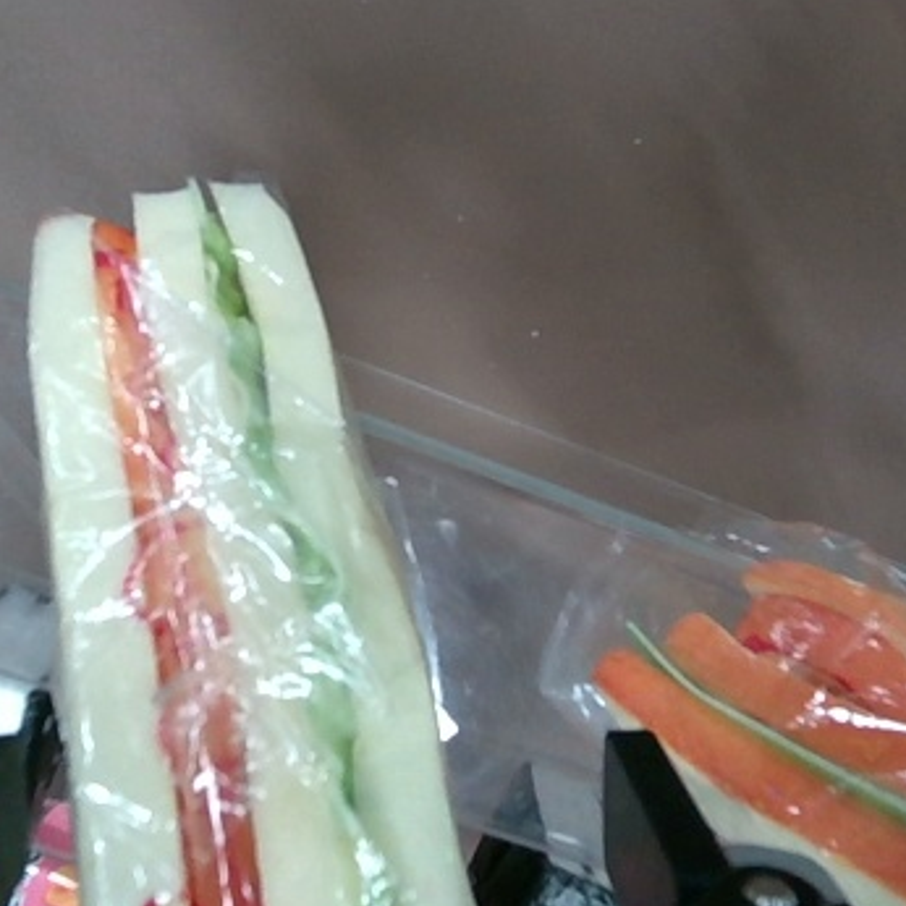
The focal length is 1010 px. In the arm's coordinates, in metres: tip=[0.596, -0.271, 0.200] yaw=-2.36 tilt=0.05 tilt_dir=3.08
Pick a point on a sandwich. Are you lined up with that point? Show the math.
Sandwich: at (231, 632)
Going straight down, the gripper lands at: (322, 743)
Error right in the picture ≈ -0.011 m
Error up in the picture ≈ 0.025 m
Picture right, in the arm's axes = (cos(yaw), sin(yaw)) = (cos(-2.36), sin(-2.36)) = (-0.710, -0.704)
Picture up, in the arm's axes = (-sin(yaw), cos(yaw)) = (0.704, -0.710)
Move = error right × picture right + error up × picture up = -0.011 × (-0.710, -0.704) + 0.025 × (0.704, -0.710) = (0.025, -0.010) m
Target = tip + move = (0.596, -0.271) + (0.025, -0.010) = (0.621, -0.281) m
Length of the move = √(0.025² + (-0.010)²) = 0.027 m
Lined up (within 0.02 m)? 0.027 ≥ 0.02, so no
